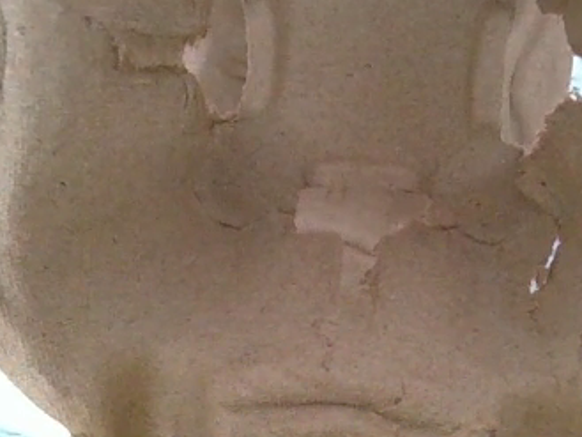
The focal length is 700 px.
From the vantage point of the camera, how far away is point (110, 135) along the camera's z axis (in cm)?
8.9

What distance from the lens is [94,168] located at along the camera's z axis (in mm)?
89

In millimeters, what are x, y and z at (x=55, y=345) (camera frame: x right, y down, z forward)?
(-30, 16, 89)

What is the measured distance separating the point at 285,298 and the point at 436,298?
0.02 m

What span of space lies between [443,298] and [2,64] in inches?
2.37

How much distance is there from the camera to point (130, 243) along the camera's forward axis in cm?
9.5

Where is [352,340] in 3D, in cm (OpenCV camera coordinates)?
(0.8, 1.6, 8.9)

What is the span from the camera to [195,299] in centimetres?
9.7

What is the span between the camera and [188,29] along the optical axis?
3.67 inches

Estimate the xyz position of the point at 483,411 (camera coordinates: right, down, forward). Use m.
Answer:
(0.024, 0.024, 0.086)

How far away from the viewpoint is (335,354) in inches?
3.47

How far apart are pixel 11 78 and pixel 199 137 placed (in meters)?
0.03

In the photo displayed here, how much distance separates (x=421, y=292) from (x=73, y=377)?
4.7 centimetres

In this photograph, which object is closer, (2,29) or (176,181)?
(2,29)

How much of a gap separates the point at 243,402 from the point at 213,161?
0.116ft

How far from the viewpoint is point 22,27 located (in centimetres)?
7.9

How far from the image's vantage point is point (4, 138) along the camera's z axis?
0.08m

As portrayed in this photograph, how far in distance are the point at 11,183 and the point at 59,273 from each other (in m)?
0.01

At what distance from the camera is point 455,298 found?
0.298ft
